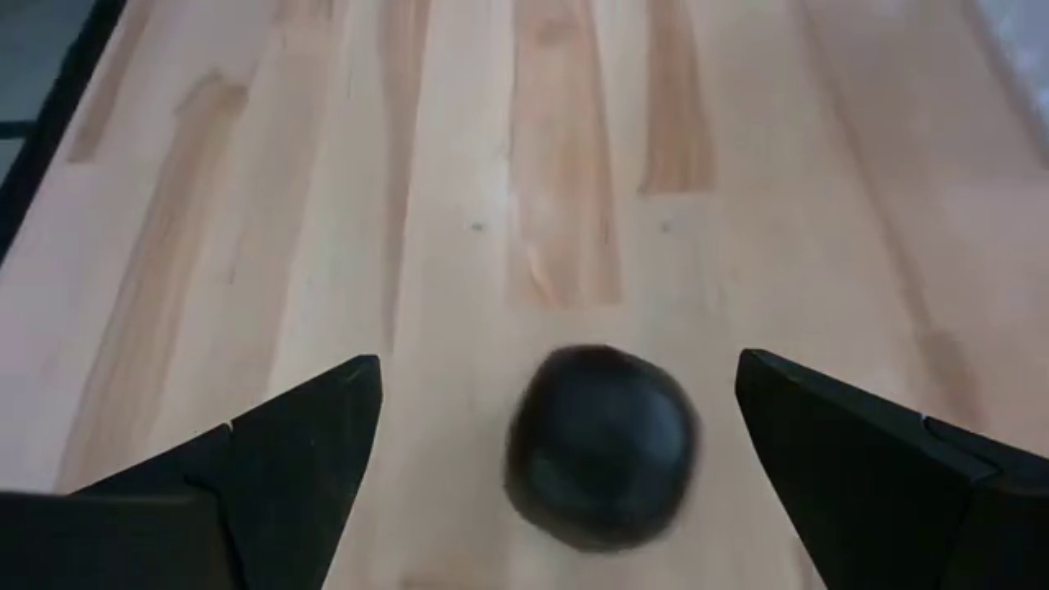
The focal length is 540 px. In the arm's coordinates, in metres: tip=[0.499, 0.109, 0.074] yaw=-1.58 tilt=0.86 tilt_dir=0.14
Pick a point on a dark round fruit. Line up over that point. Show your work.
Dark round fruit: at (600, 441)
Spot straight below the gripper: (583, 426)
Error right in the image ≈ 0.004 m
Error up in the image ≈ -0.004 m
Image right, in the arm's axes = (cos(yaw), sin(yaw)) = (cos(-1.58), sin(-1.58)) = (-0.009, -1.000)
Image up, in the arm's axes = (-sin(yaw), cos(yaw)) = (1.000, -0.009)
Move = error right × image right + error up × image up = 0.004 × (-0.009, -1.000) + (-0.004) × (1.000, -0.009) = (-0.004, -0.004) m
Target = tip + move = (0.499, 0.109) + (-0.004, -0.004) = (0.495, 0.105) m
Distance to move = √((-0.004)² + (-0.004)²) = 0.006 m
Already lined up (within 0.02 m)? 0.006 < 0.02, so yes
